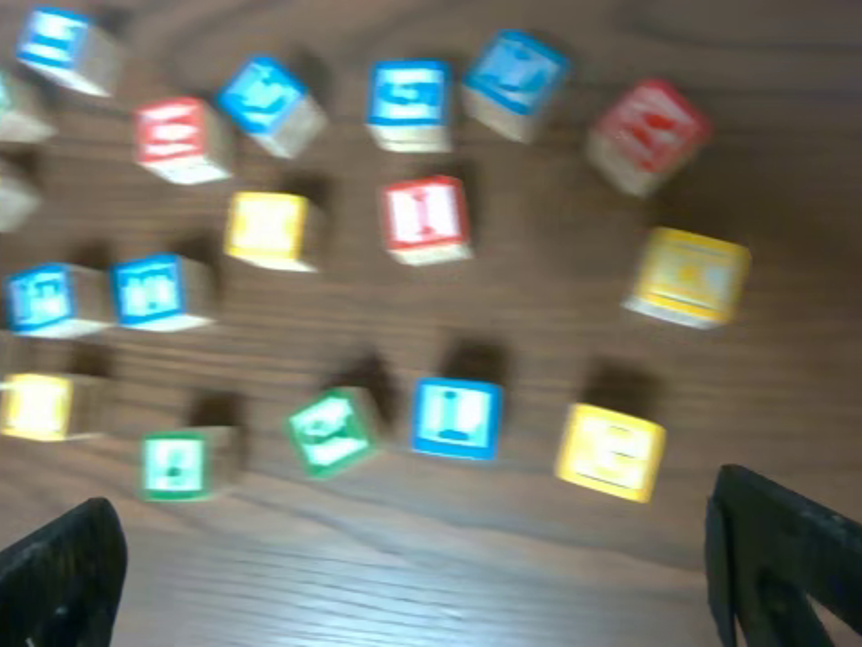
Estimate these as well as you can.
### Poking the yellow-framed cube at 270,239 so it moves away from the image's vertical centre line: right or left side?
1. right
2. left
1.

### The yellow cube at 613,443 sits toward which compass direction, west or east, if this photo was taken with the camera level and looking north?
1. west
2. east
2.

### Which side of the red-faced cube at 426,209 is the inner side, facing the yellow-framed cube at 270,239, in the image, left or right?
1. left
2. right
1.

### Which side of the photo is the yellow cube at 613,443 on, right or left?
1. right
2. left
1.

